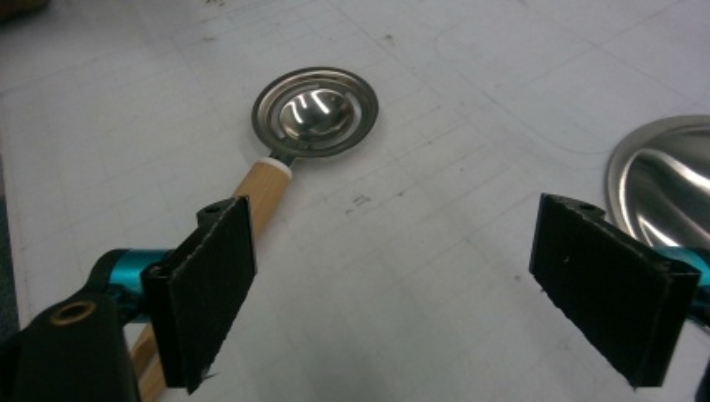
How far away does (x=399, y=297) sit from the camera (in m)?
0.162

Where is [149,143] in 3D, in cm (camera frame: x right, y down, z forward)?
(-12.3, -3.5, 21.8)

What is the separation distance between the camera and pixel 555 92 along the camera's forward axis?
230 millimetres

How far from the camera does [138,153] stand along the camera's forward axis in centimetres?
21.4

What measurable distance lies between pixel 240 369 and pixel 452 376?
0.086 metres

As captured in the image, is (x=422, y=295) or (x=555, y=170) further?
(x=555, y=170)

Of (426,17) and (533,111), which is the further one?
(426,17)

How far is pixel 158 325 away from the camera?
6.3 cm

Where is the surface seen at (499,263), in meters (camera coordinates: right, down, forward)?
(0.068, 0.029, 0.169)

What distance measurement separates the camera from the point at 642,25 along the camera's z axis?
10.46 inches

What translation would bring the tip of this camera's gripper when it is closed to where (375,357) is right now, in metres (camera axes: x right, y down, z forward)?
(0.000, 0.055, 0.036)

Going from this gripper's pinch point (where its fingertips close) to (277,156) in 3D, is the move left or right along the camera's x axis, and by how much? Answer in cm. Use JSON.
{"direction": "left", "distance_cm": 5.0}

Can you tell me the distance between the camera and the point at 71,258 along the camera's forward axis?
0.584 feet

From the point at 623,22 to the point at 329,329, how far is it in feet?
1.003

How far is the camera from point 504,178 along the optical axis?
196 mm

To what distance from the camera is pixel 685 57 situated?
24.4 cm

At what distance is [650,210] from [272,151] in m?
0.194

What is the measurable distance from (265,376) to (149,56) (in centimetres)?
24.2

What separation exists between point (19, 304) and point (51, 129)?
11.6cm

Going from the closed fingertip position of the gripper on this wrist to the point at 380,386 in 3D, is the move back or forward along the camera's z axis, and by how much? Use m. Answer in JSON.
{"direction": "forward", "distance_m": 0.030}

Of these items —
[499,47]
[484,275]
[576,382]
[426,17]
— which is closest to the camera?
[576,382]

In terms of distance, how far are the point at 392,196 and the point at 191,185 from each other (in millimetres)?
110

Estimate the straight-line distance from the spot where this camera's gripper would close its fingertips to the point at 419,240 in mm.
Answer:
69

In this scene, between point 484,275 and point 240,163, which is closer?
point 484,275

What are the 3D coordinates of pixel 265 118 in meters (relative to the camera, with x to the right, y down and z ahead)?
(-0.052, -0.049, 0.214)

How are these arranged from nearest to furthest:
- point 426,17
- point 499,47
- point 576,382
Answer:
1. point 576,382
2. point 499,47
3. point 426,17

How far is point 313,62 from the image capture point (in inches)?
10.04
